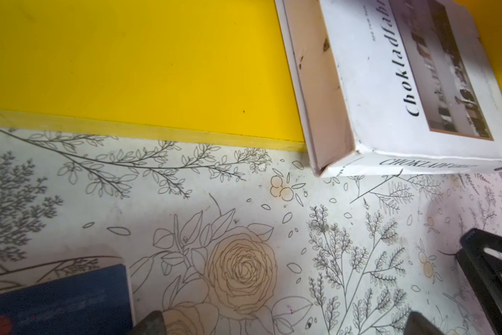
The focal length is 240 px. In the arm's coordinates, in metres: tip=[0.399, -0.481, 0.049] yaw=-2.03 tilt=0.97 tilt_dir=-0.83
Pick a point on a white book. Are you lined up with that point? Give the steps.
White book: pixel (400, 70)
Spot straight below the gripper: (251, 321)
Offset right in the picture ≈ 0.077 m
Offset up in the picture ≈ 0.143 m
Picture right, in the arm's axes = (cos(yaw), sin(yaw)) = (cos(-2.03), sin(-2.03)) = (-0.443, -0.896)
Picture up, in the arm's axes = (-sin(yaw), cos(yaw)) = (0.896, -0.443)
Move = offset right × picture right + offset up × picture up = 0.077 × (-0.443, -0.896) + 0.143 × (0.896, -0.443) = (0.094, -0.132) m
Goal = tip + move = (0.399, -0.481) + (0.094, -0.132) = (0.493, -0.613) m
Length of the move = √(0.094² + (-0.132)²) = 0.162 m
Lined up (within 0.02 m)? 0.162 ≥ 0.02, so no
